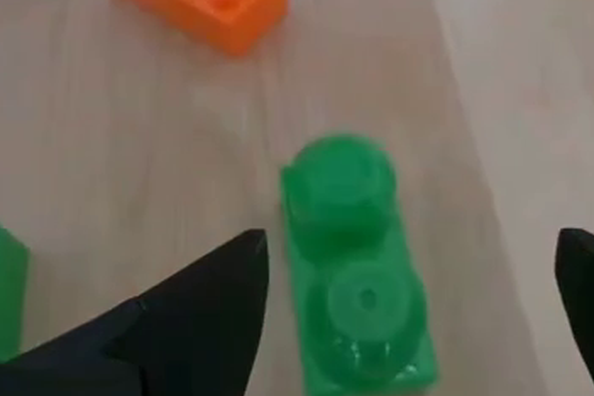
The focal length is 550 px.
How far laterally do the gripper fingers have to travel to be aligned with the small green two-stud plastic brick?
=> The lateral shift required before the jaws line up with the small green two-stud plastic brick is 1.1 cm to the left.
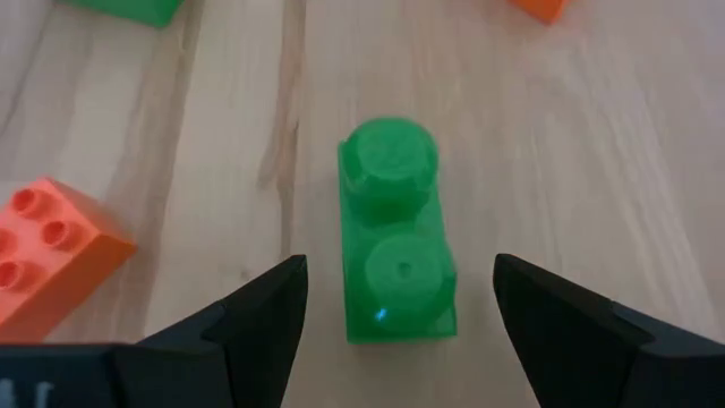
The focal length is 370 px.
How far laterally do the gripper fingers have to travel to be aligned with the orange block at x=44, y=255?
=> The lateral shift required before the jaws line up with the orange block at x=44, y=255 is 10.6 cm to the left.
